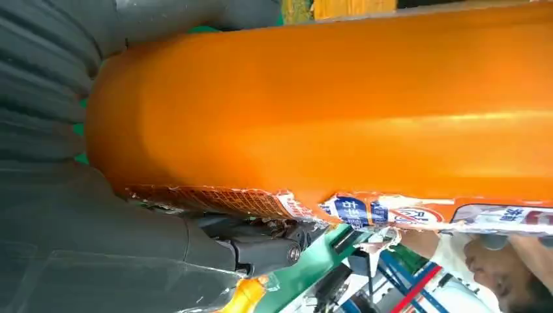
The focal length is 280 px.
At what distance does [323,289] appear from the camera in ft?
2.589
